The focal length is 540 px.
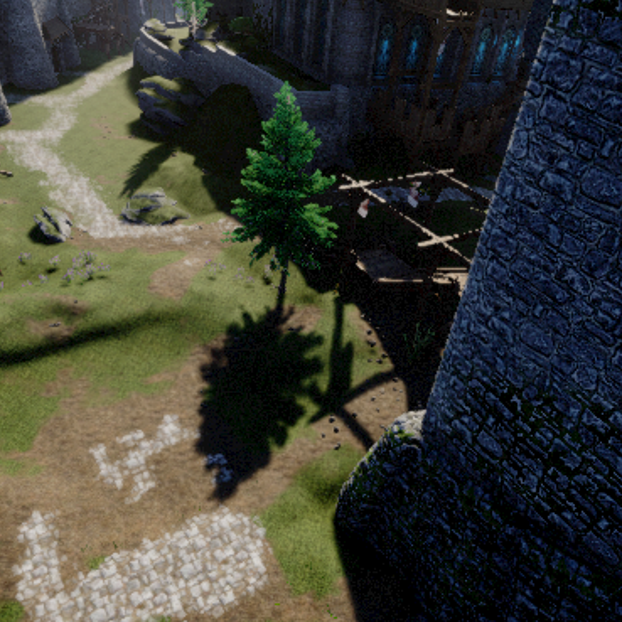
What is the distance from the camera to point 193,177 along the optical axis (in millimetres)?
43640

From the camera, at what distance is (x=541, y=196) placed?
1084cm

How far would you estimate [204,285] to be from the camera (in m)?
31.3

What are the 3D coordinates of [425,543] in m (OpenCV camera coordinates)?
(3.66, 7.37, 16.36)

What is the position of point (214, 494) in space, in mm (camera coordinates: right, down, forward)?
(-3538, 6980, 20361)

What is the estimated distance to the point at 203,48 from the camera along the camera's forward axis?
50.9 meters

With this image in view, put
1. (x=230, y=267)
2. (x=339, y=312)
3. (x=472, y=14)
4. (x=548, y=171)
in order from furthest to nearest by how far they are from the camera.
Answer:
(x=472, y=14)
(x=230, y=267)
(x=339, y=312)
(x=548, y=171)

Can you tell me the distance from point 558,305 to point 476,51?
43607mm

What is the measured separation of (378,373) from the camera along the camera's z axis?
2630cm

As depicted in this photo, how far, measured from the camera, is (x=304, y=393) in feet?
83.6

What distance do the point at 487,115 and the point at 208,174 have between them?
88.8 ft

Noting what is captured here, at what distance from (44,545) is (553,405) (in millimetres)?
16560

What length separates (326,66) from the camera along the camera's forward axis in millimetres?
42875

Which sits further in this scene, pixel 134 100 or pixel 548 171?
pixel 134 100

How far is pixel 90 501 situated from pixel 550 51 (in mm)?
19809

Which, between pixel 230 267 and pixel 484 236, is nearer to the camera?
pixel 484 236

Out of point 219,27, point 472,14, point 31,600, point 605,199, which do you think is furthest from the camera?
point 219,27

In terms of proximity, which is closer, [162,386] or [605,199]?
[605,199]

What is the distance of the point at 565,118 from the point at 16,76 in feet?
204

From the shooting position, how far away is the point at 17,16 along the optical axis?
5591cm

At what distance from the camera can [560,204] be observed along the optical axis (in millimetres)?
10526

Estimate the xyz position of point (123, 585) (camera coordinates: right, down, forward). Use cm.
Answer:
(-584, 873, 1715)

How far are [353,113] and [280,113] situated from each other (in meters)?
19.2
